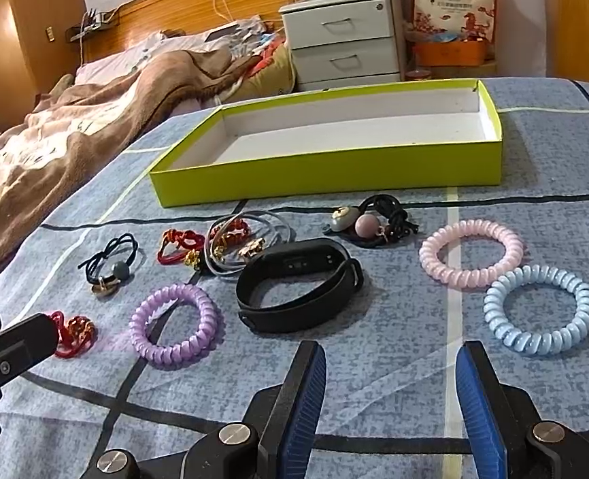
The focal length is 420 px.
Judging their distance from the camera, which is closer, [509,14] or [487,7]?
[487,7]

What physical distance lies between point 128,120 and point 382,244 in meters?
0.881

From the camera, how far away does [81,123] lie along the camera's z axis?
1.142m

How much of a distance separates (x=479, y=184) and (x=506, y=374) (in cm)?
15.3

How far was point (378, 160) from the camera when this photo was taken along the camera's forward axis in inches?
10.70

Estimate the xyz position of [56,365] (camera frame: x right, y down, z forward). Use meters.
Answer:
(-0.151, 0.073, 0.221)

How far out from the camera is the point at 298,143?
389mm

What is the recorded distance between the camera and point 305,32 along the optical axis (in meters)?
1.358

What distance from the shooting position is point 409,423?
0.143 meters

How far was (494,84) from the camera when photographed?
417mm

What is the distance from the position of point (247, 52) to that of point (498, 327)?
1604 millimetres

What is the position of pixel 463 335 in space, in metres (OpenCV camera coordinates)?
(0.073, 0.043, 0.170)

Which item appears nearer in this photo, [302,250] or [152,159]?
[302,250]

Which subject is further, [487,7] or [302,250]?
[487,7]

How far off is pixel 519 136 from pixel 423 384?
25.1 cm

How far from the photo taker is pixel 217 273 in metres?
0.243

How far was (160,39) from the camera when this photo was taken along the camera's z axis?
1.829m
